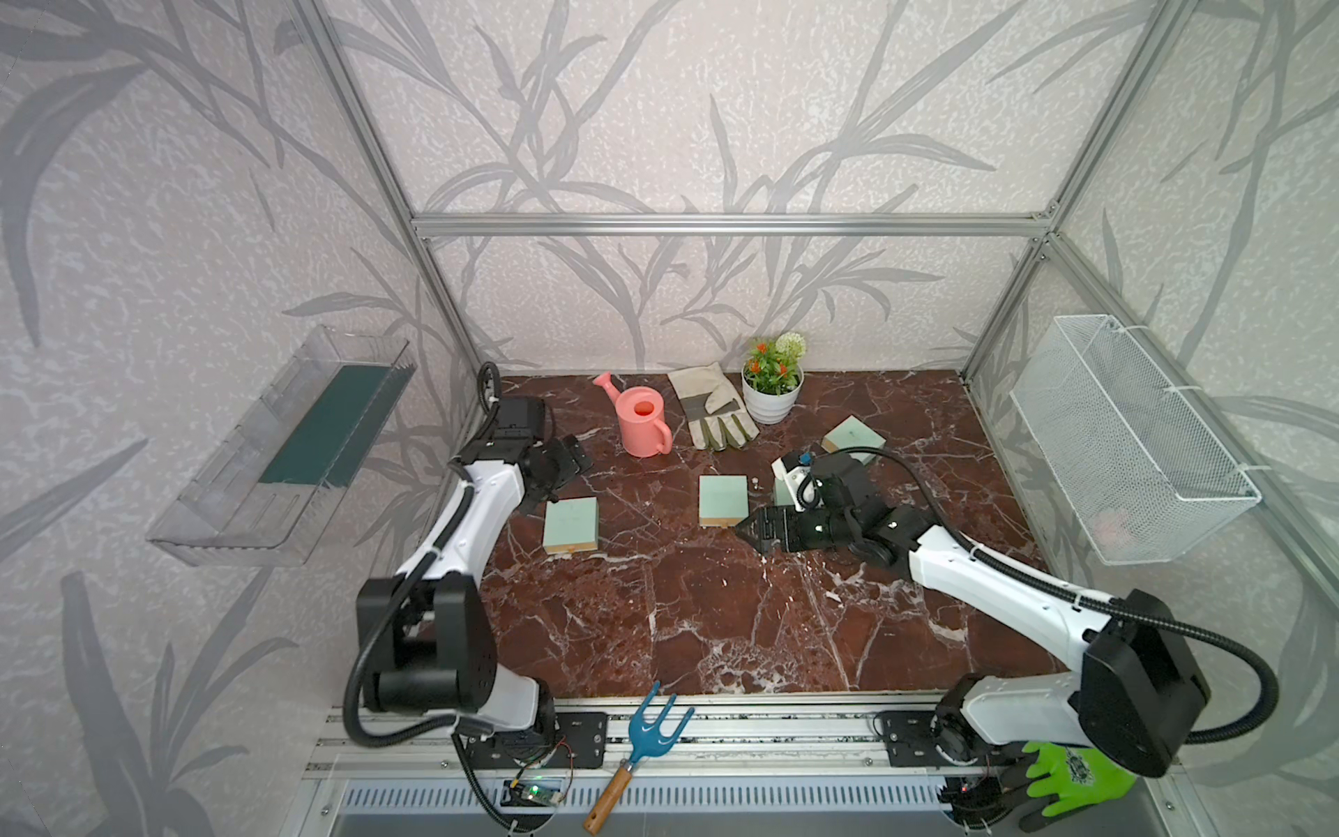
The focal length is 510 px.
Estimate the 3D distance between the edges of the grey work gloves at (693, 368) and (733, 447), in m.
0.24
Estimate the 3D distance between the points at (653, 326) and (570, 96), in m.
0.47
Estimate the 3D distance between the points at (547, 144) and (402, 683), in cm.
81.7
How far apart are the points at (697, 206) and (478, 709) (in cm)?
84.7
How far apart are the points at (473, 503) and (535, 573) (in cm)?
43.3
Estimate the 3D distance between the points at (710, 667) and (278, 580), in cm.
62.5
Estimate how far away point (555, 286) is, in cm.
108.7
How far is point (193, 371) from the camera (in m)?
0.57
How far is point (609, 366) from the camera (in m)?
1.27
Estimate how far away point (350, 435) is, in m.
0.65
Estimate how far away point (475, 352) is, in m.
1.20
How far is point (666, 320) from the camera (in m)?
1.17
